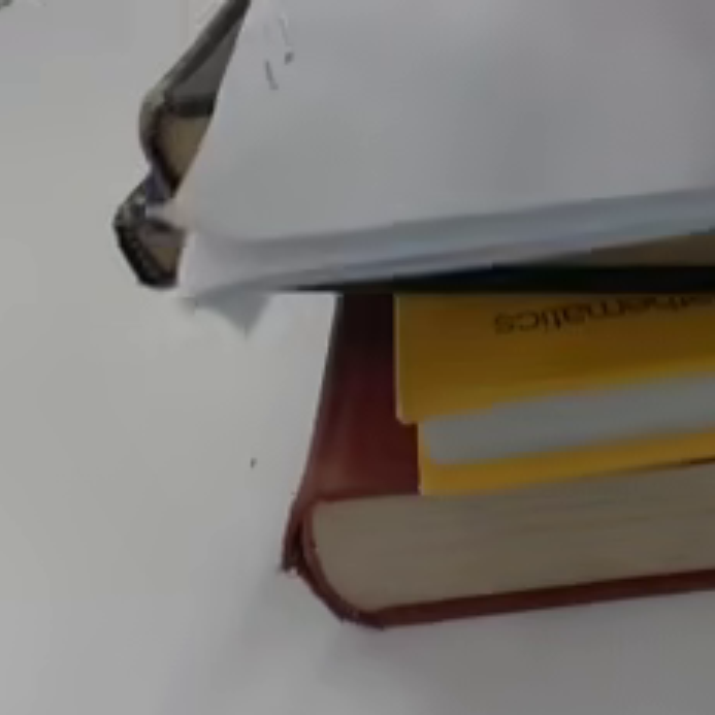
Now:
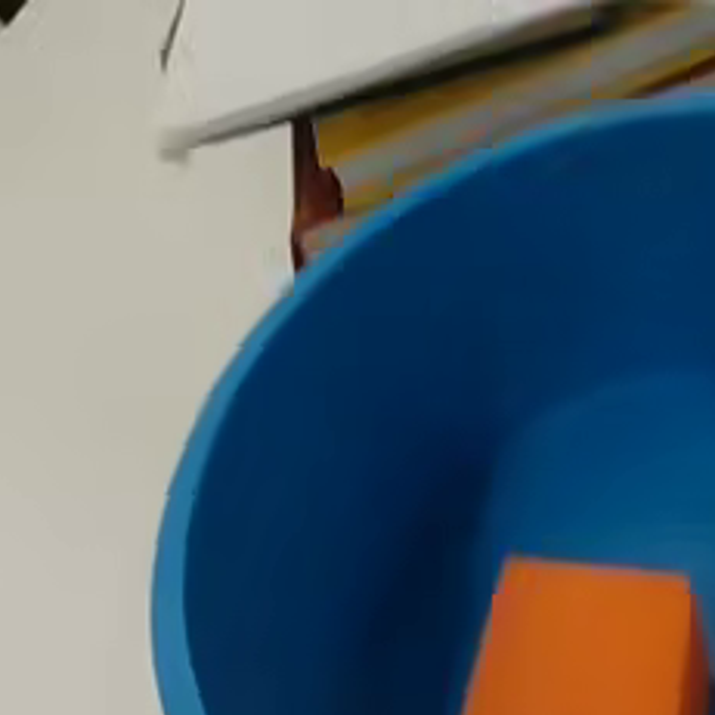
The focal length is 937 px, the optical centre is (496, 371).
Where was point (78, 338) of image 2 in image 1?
out of view
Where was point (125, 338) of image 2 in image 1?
out of view
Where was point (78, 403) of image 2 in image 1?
out of view
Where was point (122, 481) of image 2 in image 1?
out of view
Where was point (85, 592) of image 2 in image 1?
out of view
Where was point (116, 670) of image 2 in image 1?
out of view
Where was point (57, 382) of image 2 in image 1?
out of view
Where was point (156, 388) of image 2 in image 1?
out of view
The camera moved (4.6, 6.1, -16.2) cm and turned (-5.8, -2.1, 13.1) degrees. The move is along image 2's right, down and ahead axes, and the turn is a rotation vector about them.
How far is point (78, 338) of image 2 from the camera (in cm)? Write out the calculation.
Match in image 1: out of view, so can't triangulate
Depth by eye ≈ 41.8 cm
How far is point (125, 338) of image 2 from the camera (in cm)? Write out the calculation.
Match in image 1: out of view, so can't triangulate
Depth by eye ≈ 40.9 cm
